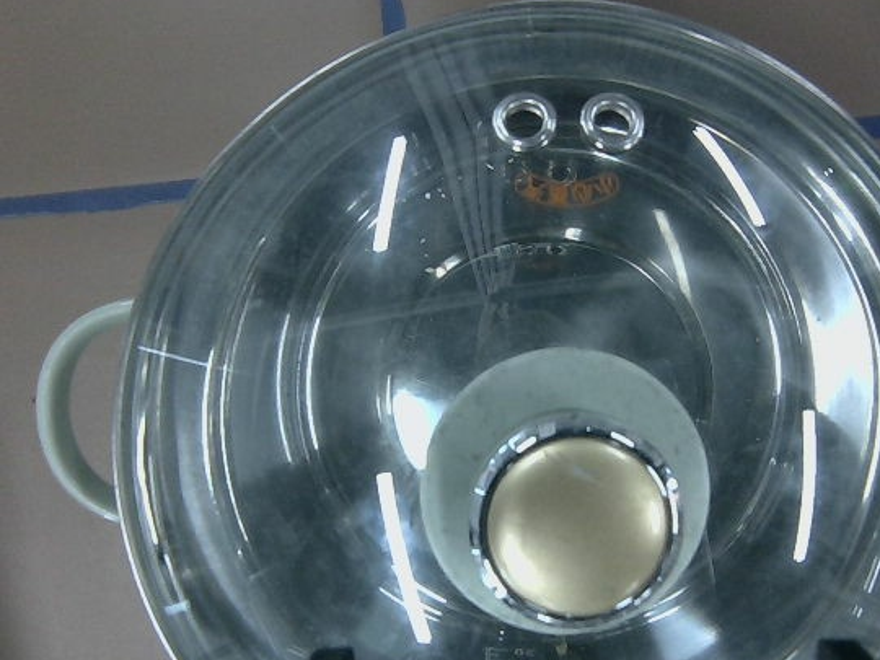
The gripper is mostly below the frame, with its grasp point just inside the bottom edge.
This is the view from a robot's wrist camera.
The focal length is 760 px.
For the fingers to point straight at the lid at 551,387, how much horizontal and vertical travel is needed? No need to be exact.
Needs 1 cm to the left and 6 cm up to point at the lid at 551,387.
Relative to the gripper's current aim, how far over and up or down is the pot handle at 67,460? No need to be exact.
Shift 15 cm to the left and 3 cm up.
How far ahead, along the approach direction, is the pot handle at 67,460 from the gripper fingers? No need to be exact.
About 7 cm, forward only.
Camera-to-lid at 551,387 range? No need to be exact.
It's roughly 17 cm from the lens.
